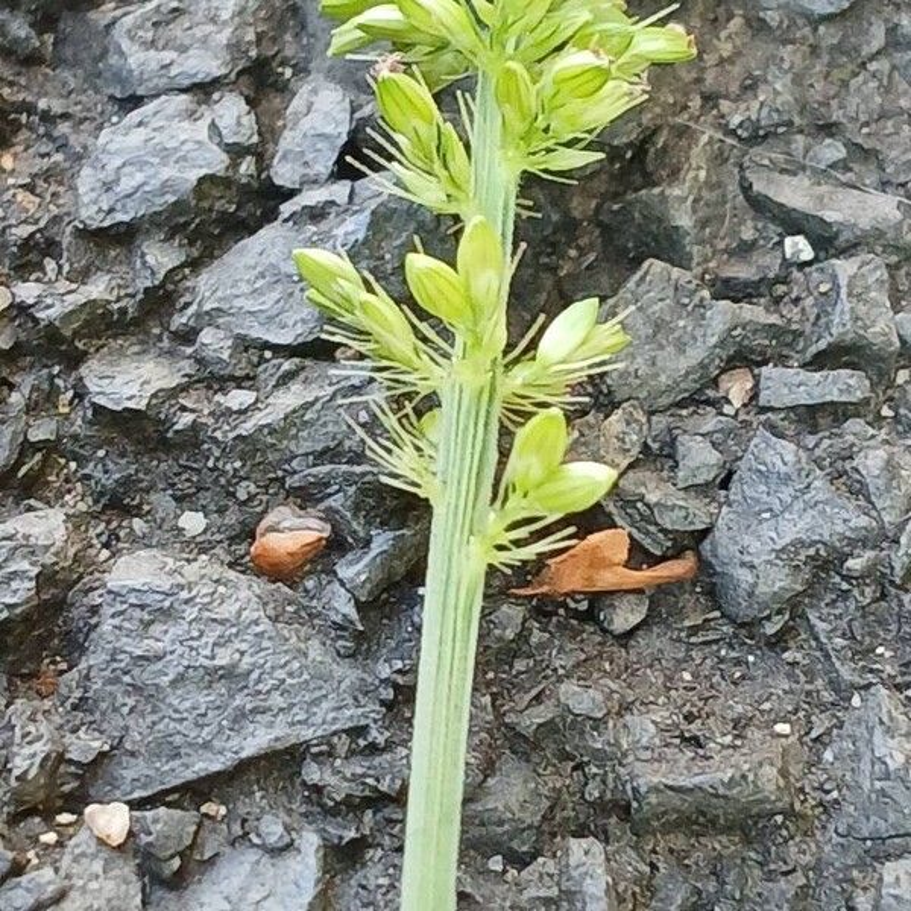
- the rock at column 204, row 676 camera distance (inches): 3
